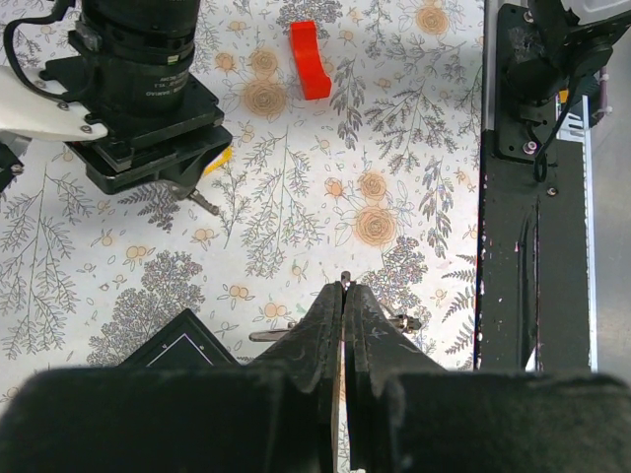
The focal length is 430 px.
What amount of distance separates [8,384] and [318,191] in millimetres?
303

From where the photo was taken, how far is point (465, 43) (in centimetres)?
47.9

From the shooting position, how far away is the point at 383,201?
42.4 centimetres

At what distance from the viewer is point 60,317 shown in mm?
374

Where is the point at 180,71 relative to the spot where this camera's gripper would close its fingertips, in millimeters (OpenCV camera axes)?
(-92, -118, 112)

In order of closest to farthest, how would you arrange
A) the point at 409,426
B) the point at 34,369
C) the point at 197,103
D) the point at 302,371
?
the point at 409,426
the point at 302,371
the point at 197,103
the point at 34,369

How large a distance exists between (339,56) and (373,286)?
0.251 metres

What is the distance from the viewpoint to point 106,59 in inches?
9.47

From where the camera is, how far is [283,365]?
0.077 meters

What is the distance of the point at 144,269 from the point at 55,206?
9.7 cm

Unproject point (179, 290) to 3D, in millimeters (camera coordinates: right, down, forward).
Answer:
(-119, 48, 388)

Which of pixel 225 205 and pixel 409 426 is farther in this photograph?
pixel 225 205

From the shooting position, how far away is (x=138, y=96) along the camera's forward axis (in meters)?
0.259

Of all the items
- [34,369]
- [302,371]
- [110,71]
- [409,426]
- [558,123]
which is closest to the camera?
[409,426]

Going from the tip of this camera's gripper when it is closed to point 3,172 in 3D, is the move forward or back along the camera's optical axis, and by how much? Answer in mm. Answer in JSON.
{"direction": "forward", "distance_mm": 89}

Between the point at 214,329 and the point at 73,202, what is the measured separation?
6.71 inches

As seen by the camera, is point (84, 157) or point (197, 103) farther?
point (197, 103)

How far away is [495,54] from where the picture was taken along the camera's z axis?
0.478m

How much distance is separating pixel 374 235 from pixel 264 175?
4.77 inches

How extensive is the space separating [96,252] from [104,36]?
213 mm

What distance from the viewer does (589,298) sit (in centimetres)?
41.3

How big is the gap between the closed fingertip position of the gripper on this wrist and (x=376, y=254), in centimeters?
26.5

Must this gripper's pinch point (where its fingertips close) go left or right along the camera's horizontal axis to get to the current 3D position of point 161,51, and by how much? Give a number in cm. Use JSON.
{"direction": "left", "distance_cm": 9.6}

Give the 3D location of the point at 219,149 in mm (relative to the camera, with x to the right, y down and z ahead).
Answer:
(-74, -68, 341)

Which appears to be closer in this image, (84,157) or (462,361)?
(84,157)

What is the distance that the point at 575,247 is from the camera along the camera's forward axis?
426 millimetres

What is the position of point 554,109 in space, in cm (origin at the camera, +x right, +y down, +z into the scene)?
(27.2, -14.4, 45.7)
